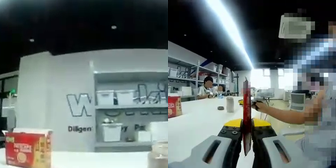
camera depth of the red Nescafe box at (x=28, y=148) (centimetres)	58
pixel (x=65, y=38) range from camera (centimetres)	274
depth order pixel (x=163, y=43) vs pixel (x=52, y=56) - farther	pixel (x=52, y=56)
